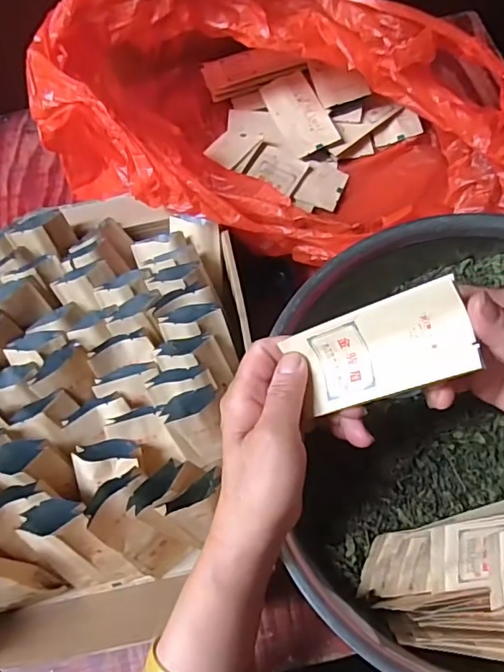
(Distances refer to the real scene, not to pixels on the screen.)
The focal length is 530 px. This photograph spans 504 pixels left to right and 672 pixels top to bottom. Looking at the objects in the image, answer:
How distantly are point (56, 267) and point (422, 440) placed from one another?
332 millimetres

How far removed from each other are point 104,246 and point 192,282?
86 millimetres

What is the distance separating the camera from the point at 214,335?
41.5 cm

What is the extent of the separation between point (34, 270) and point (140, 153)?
5.11 inches

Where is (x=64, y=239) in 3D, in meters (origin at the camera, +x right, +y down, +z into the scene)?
(-0.162, -0.084, 0.471)

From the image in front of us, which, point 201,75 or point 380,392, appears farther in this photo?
point 201,75

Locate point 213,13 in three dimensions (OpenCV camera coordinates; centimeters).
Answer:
(-3.6, -30.3, 50.5)

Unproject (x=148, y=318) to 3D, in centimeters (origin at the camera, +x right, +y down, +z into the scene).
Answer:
(-8.1, -1.3, 42.0)

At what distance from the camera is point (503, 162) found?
0.439m

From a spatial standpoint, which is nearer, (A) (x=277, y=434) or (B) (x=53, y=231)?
(A) (x=277, y=434)

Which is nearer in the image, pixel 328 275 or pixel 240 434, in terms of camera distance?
pixel 240 434

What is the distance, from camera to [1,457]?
0.386 m

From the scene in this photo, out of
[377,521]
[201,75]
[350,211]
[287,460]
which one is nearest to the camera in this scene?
[287,460]

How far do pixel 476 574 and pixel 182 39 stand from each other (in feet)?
1.996

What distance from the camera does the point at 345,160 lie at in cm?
57.3

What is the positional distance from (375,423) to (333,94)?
0.356 meters

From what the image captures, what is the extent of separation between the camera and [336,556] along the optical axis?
1.206 ft

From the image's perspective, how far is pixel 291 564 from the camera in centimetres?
34.1

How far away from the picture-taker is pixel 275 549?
30.8cm

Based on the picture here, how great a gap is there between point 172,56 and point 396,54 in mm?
296

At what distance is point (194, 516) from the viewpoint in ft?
1.209

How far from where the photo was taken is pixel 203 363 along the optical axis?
40.5 centimetres

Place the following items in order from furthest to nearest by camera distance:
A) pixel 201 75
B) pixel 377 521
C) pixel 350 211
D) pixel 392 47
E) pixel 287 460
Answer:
pixel 201 75 → pixel 350 211 → pixel 392 47 → pixel 377 521 → pixel 287 460
